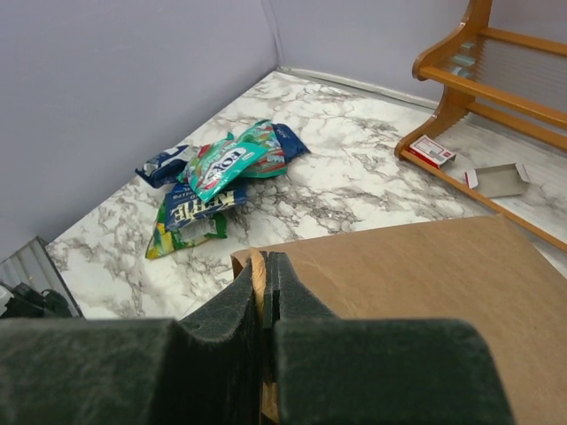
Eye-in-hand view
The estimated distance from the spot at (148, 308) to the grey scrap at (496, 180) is 58.2 cm.
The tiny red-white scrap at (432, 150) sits 58.0 cm from the camera.
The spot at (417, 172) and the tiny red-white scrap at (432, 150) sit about 4.2 cm from each other.
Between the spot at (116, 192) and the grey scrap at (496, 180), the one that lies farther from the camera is the spot at (116, 192).
